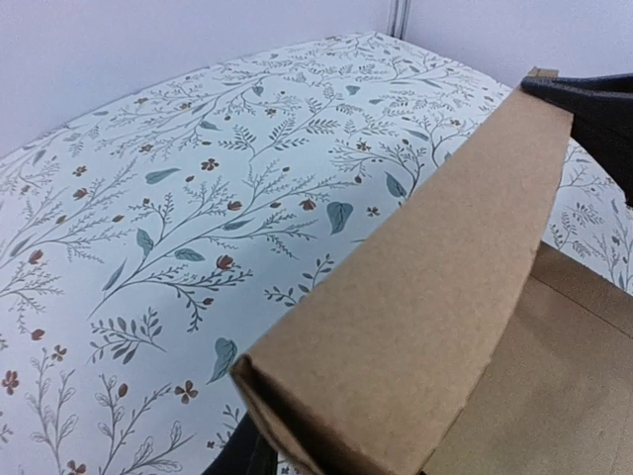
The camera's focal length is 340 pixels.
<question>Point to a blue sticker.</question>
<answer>I'd need a view that shows the blue sticker, and this one doesn't.</answer>
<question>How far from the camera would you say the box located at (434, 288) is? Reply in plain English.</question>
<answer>The depth is 5.7 cm.</answer>
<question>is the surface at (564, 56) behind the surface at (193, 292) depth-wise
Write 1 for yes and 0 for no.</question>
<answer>1</answer>
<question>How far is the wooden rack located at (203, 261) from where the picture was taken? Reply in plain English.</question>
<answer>I can't see the wooden rack here.</answer>
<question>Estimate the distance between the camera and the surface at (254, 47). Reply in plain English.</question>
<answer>About 47.9 cm from the camera.</answer>
